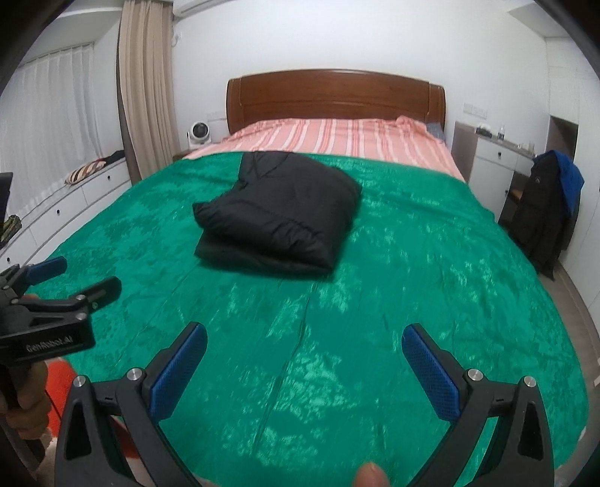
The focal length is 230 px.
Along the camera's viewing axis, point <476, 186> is 47 inches out.
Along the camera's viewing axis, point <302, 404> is 8 inches out.
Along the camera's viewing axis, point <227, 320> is 12 inches out.
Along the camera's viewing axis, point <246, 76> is 56 inches out.
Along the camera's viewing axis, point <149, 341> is 10 inches out.
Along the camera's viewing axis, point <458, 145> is 53 inches out.
